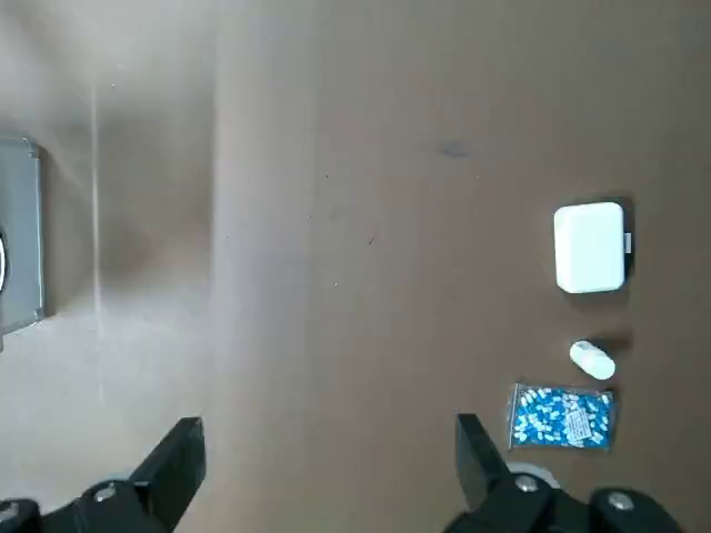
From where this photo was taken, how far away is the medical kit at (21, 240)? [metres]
Somewhere near 0.54 m.

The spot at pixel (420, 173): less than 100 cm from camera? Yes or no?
Yes.

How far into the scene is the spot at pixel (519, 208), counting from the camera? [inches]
I'd estimate 22 in.

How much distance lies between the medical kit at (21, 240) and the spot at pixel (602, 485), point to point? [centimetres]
Just about 85 cm.

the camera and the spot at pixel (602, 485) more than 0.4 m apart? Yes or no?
Yes.

